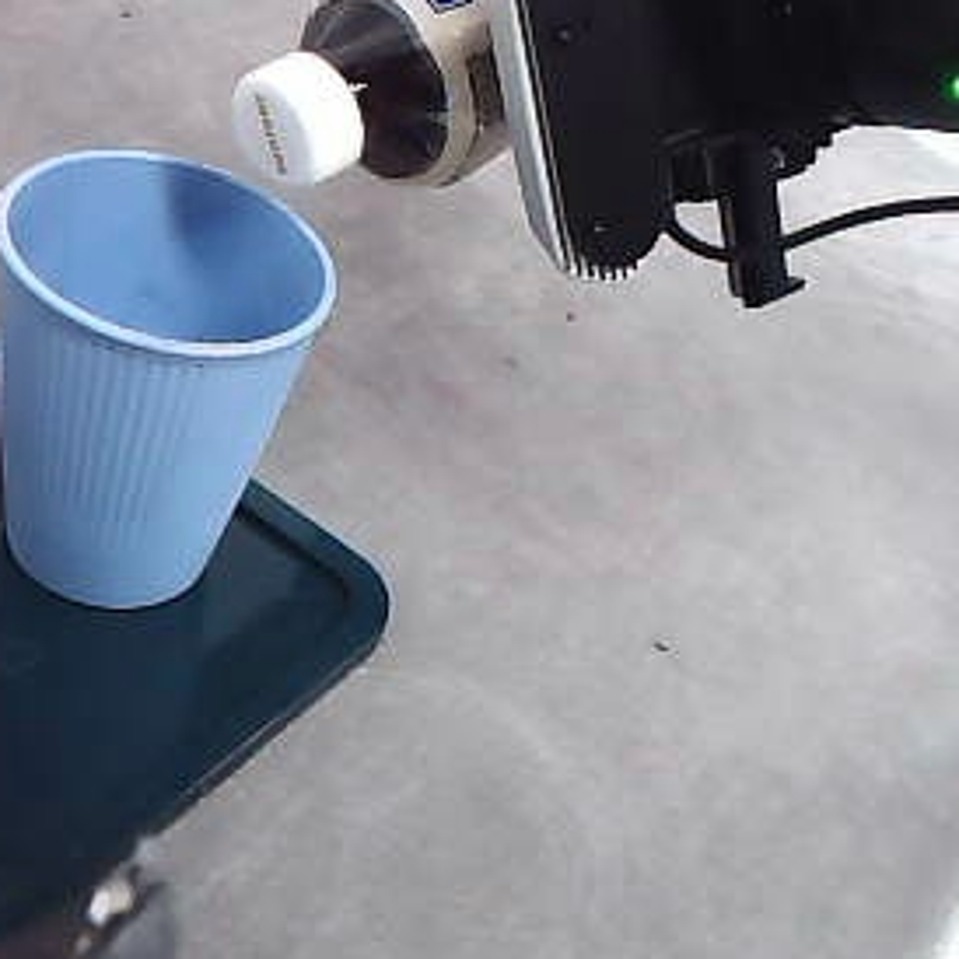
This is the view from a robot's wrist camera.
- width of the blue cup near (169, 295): 3.0 inches
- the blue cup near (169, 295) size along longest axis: 5.0 inches
